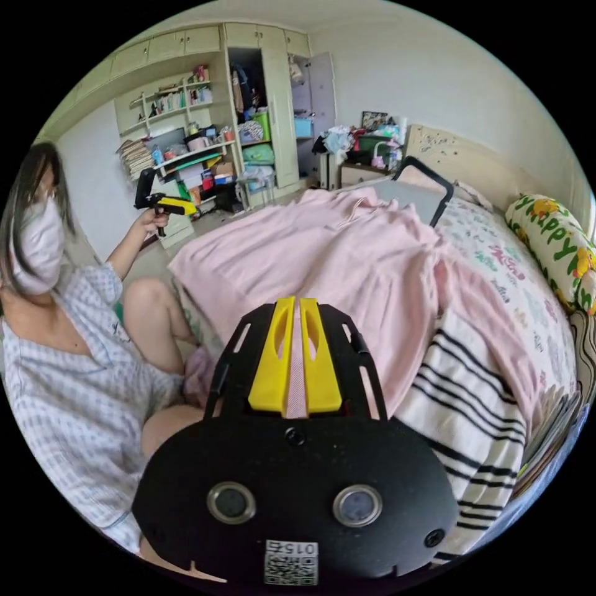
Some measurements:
**In terms of distance to the camera, which is greater: the spot at x=188, y=223 or the spot at x=259, y=226? Return JSON.**
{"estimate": "spot at x=188, y=223"}

**Checking: how far is the spot at x=198, y=333 from my camera right now (inches)? Return JSON.**
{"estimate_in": 17.0}

**Of the spot at x=164, y=347 and the spot at x=371, y=262, which one is farther from the camera? Return JSON.**
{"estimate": "spot at x=164, y=347"}

**please estimate depth for the spot at x=262, y=195
[inches] Return JSON.**
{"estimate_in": 89.5}

**distance camera the spot at x=166, y=263
[inches] Return JSON.**
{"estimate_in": 62.4}

